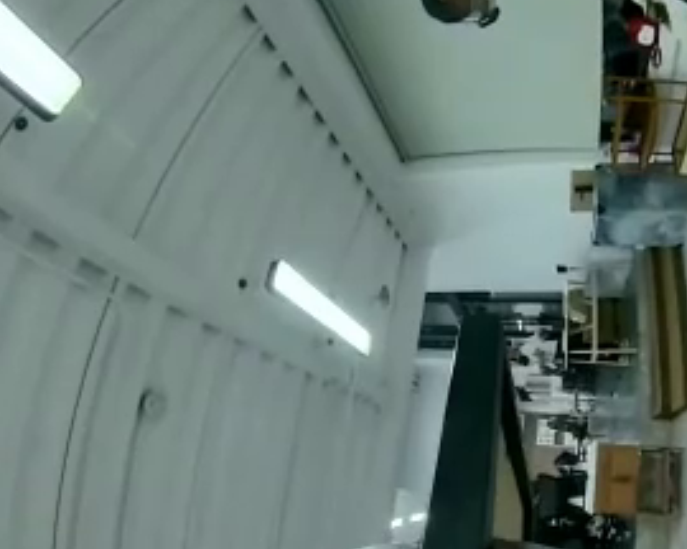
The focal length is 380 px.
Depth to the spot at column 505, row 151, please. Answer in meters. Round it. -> 3.32 m
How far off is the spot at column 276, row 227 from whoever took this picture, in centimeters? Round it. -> 279 cm
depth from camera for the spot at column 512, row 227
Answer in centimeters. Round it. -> 392 cm
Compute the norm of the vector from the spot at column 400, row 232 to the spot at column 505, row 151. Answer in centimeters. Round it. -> 159 cm
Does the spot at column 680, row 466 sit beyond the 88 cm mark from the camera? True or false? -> true
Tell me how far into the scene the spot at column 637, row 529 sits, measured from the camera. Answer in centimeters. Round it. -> 214 cm
